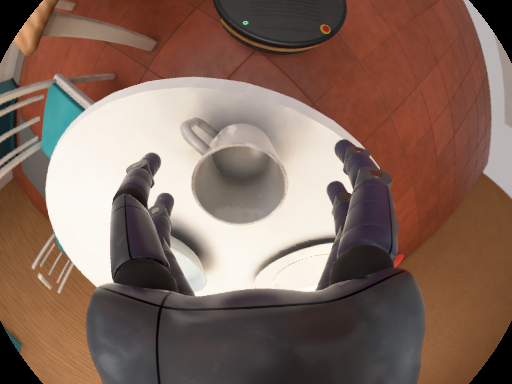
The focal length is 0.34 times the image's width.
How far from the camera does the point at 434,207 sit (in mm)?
1521

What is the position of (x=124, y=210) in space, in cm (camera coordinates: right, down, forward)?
(-5.8, 0.8, 6.1)

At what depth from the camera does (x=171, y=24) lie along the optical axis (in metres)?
0.547

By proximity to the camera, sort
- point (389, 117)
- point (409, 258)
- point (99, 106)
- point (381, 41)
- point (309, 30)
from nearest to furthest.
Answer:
point (99, 106) < point (309, 30) < point (381, 41) < point (389, 117) < point (409, 258)

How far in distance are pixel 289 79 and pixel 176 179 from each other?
86.8 cm

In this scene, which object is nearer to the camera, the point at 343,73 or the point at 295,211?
the point at 295,211

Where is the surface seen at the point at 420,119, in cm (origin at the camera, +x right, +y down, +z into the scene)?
(138.3, -61.0, 88.6)

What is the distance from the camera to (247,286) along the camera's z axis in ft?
1.497

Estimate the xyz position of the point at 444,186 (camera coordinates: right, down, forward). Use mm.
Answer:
(2544, -74, 1322)

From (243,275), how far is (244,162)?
31.6 centimetres

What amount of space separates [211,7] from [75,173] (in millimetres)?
1008

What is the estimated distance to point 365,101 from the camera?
85.5cm

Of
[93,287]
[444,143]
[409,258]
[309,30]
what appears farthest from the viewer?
[409,258]

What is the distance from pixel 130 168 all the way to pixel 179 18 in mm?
1080

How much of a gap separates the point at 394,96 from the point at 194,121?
1376 millimetres

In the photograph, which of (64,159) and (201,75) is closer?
(64,159)

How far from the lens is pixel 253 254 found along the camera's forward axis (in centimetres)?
36.4

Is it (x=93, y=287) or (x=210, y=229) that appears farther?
(x=93, y=287)

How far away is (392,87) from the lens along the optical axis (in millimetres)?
778

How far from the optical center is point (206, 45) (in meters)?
0.660

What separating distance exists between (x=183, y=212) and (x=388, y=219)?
0.979 feet

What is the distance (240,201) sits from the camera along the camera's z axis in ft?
0.692

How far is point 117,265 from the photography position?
0.039 metres
